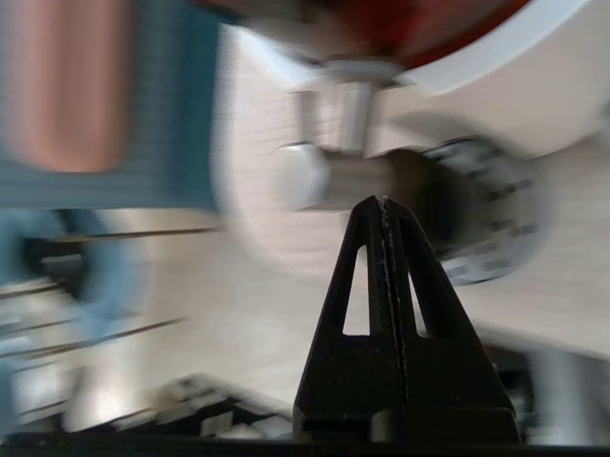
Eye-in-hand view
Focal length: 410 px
Prompt: I'm trying to figure out if the spot at 74,291 or the spot at 264,228 is closer to the camera. Which?
1: the spot at 74,291
2: the spot at 264,228
Response: 2

Prompt: The spot at 577,150 or the spot at 141,377: which one is nearer the camera?
1: the spot at 141,377
2: the spot at 577,150
Response: 2

Prompt: What's the depth to the spot at 112,350?
1: 3.77 m
2: 2.51 m
3: 1.11 m
4: 1.67 m
Response: 2

Prompt: What is the direct line distance between the spot at 577,150 and the spot at 74,291?
1: 3.43 m
2: 1.72 m
Response: 2

Prompt: Which of these is closer to the viewer: the spot at 82,296 or the spot at 157,154?
1: the spot at 157,154
2: the spot at 82,296
Response: 1

